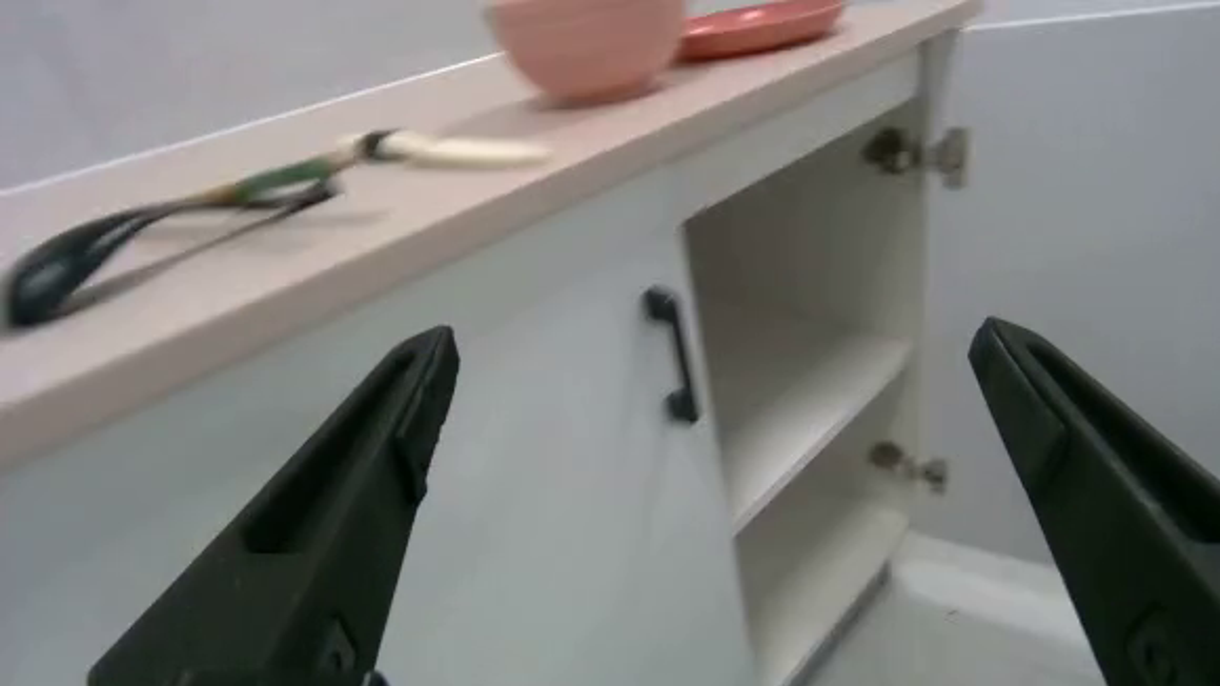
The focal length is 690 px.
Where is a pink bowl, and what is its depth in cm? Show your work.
Position in the image: (592, 49)
Edge pixels: (507, 51), (676, 51)
Size in the image = 676 - 507 = 169 px
Actual size: about 12.1 cm
Distance from the camera = focal length * actual size / size in the image = 690 * 12.1 / 169 = 49.4 cm
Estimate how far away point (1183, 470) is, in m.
0.091
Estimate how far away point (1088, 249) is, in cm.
67.6
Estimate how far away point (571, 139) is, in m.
0.432
